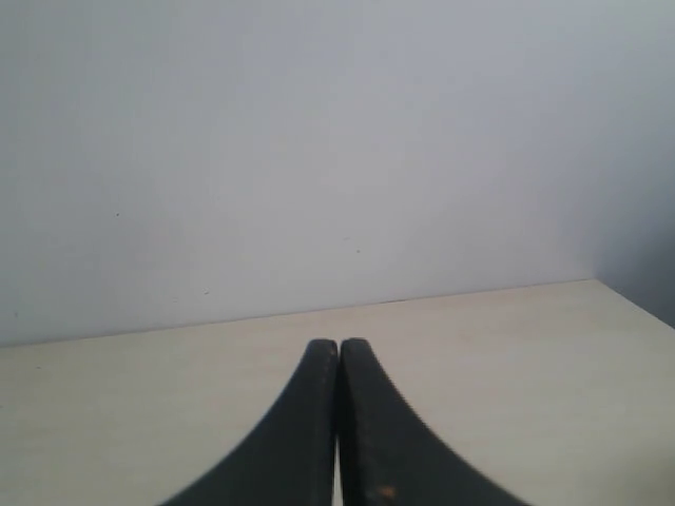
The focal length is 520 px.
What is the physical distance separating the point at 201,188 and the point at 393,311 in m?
0.294

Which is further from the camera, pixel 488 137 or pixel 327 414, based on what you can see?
pixel 488 137

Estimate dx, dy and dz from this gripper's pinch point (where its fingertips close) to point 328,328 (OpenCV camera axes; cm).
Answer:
(-1.1, 8.8, 54.0)

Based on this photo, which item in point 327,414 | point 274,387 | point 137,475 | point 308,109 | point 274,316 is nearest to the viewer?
point 327,414

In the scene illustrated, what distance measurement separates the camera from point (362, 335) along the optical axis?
24.99 inches

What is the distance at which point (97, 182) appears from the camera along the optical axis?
2.063 feet

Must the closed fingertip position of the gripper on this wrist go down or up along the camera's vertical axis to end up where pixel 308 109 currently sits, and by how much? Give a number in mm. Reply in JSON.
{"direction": "up", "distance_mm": 180}

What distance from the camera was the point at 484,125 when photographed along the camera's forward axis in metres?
0.645

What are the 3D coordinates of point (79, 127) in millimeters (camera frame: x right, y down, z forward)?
(-295, -121, 603)

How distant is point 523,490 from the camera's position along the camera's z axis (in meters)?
0.392

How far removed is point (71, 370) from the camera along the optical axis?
61.6 centimetres

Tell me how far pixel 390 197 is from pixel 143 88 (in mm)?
320

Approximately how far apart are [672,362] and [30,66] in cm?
74.8

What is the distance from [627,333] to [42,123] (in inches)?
27.81

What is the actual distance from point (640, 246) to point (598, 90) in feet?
0.770

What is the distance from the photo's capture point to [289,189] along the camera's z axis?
25.66 inches

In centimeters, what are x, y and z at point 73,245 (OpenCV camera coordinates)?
(-32.8, 1.6, 65.5)

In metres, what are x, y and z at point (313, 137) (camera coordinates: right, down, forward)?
(-0.027, -0.115, 0.631)

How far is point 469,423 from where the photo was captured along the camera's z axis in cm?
46.8

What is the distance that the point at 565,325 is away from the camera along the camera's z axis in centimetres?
62.2

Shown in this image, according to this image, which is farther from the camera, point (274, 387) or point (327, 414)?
point (274, 387)

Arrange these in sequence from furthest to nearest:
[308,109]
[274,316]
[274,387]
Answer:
[274,316], [308,109], [274,387]

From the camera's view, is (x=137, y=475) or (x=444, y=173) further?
(x=444, y=173)

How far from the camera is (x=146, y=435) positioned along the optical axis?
1.608ft

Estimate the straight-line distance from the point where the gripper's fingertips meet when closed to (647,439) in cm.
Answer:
42.7

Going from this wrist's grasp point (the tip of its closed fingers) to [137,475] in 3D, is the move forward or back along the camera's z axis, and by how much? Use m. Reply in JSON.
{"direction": "forward", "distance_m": 0.321}

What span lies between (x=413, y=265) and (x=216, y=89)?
0.338 meters
